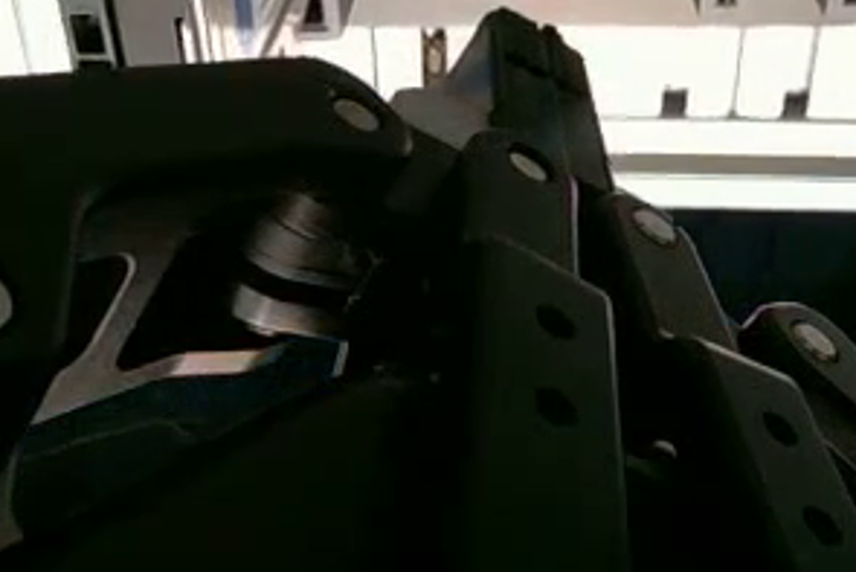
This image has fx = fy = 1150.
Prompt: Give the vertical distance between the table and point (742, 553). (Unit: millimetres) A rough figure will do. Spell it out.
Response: two hundred eighty-two millimetres

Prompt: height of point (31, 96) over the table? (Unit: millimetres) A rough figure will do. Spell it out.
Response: two hundred sixty millimetres

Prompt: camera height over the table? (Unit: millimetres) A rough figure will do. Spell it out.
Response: three hundred thirty-nine millimetres

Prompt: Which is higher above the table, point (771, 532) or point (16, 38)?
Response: point (771, 532)

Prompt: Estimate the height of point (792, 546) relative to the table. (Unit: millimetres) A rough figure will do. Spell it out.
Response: two hundred eighty-four millimetres

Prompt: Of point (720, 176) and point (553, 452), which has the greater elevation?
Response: point (553, 452)

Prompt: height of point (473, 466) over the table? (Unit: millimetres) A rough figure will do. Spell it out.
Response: two hundred eighty-five millimetres

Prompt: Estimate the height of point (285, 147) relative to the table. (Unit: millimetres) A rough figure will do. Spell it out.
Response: two hundred fifty-one millimetres

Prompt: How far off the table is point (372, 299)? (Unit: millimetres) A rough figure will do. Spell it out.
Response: two hundred fifty millimetres

